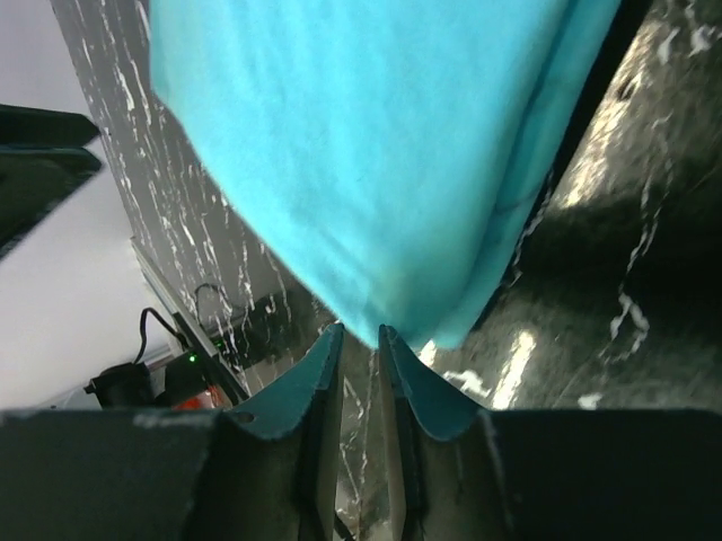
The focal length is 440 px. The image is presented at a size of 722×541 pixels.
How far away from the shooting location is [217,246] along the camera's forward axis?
0.36m

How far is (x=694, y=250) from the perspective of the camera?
0.09 meters

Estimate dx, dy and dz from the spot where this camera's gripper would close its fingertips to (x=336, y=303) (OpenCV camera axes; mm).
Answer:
(-9, -9, 10)

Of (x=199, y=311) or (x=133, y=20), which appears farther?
(x=199, y=311)

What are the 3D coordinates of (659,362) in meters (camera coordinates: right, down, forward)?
(0.071, 0.021, 0.105)

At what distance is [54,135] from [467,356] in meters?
0.23

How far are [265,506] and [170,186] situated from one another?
0.41m

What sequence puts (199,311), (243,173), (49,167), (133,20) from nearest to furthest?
(243,173) → (49,167) → (133,20) → (199,311)

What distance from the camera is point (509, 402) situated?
0.15 meters

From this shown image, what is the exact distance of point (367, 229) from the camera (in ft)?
0.44

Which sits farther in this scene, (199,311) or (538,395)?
(199,311)

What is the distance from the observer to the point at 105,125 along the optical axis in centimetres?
55.2

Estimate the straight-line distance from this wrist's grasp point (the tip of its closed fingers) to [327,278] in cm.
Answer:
2.2

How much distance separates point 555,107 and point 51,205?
22.1 centimetres

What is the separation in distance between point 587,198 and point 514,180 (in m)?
0.02

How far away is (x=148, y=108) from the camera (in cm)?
36.8

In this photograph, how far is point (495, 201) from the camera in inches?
4.27

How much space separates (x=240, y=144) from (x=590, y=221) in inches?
4.55

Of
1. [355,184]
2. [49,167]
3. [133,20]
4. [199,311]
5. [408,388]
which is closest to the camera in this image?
[408,388]

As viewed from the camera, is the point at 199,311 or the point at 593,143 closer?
the point at 593,143

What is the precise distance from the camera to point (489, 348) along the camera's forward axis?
0.15 m

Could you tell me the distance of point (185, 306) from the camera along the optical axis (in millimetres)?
600

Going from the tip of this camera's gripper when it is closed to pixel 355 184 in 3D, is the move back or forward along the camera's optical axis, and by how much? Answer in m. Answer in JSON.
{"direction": "back", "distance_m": 0.020}

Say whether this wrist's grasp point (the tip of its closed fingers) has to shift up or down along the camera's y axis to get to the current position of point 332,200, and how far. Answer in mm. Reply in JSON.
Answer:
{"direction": "up", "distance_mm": 43}

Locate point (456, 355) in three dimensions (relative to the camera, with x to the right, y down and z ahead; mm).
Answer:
(34, 30, 168)

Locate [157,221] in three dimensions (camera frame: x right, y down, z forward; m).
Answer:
(-0.248, -0.064, 0.523)

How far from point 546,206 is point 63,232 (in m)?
0.78
